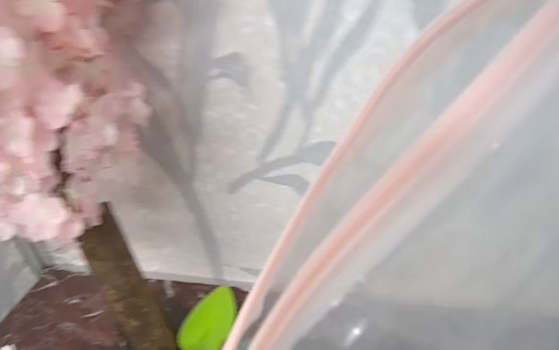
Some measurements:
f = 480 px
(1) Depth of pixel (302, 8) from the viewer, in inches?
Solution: Estimated at 19.5 in.
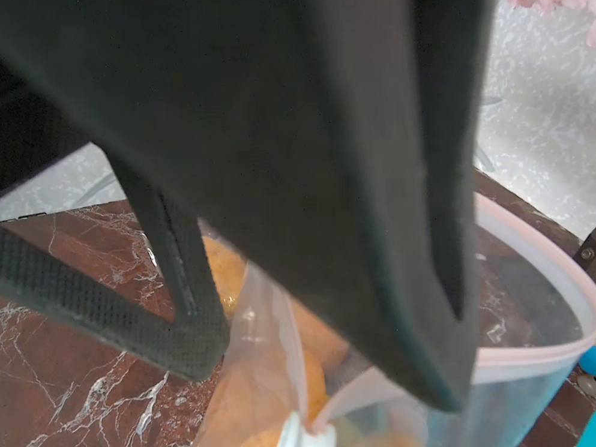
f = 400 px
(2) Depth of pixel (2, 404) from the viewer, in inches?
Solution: Estimated at 10.9 in.
